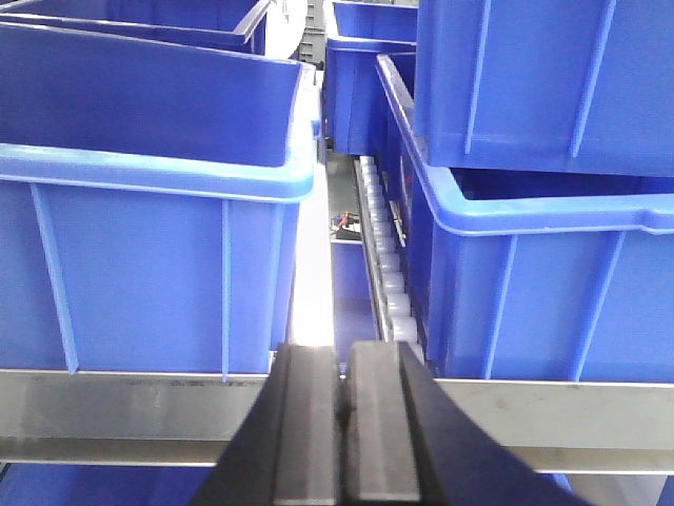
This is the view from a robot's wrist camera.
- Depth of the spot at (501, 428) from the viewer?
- The range from the camera to the spot at (501, 428) is 40 centimetres.
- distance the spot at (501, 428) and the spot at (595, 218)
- The Euclidean distance from the spot at (501, 428) to the spot at (595, 218) measures 18 centimetres.
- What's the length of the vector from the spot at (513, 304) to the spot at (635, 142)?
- The Euclidean distance from the spot at (513, 304) to the spot at (635, 142) measures 13 centimetres.
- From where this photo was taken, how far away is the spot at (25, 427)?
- Measured from the camera, the spot at (25, 427) is 37 centimetres away.
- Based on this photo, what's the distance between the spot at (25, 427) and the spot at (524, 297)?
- The real-world distance between the spot at (25, 427) and the spot at (524, 297) is approximately 36 centimetres.
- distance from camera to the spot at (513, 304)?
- The image puts the spot at (513, 304) at a depth of 36 centimetres.
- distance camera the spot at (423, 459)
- From the lens, the spot at (423, 459) is about 8 centimetres away.
